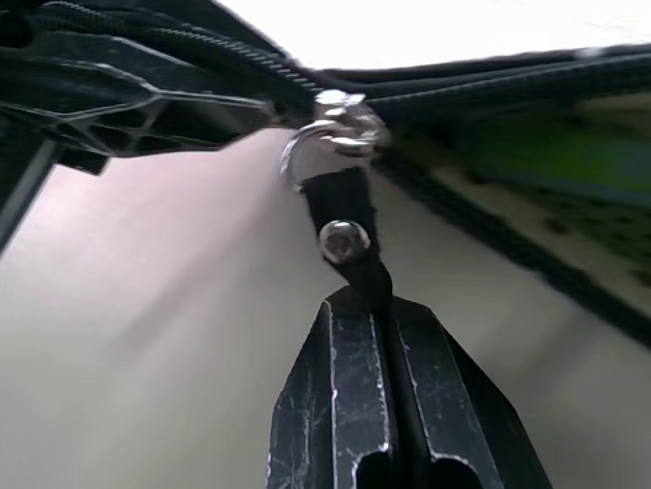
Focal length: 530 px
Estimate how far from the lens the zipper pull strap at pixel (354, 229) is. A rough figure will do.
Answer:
0.08 metres.
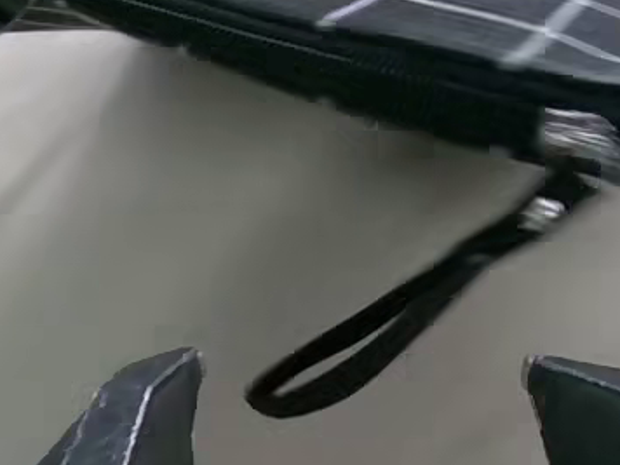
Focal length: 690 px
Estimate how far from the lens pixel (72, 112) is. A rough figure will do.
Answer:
0.28 metres.
